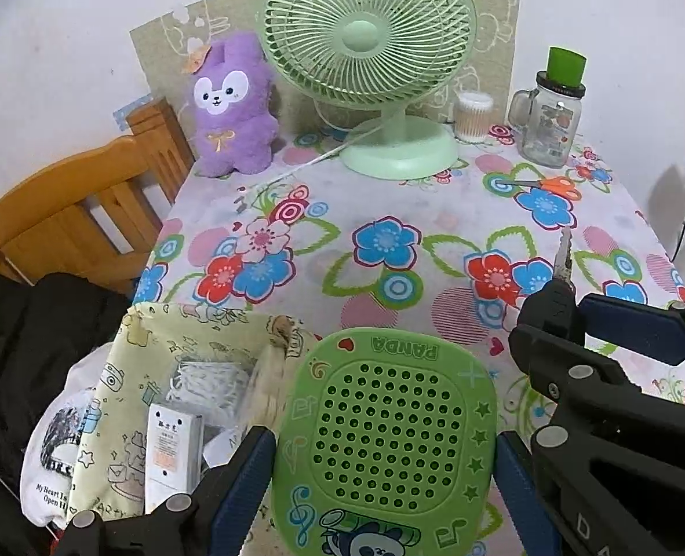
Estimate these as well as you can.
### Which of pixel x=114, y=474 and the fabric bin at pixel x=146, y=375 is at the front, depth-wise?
pixel x=114, y=474

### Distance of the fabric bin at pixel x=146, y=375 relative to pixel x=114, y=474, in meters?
0.088 meters

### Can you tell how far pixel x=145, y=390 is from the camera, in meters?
0.256 meters

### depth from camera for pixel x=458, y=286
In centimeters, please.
34.3 centimeters

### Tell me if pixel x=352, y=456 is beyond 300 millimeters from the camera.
no

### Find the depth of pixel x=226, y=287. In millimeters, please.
388 millimeters

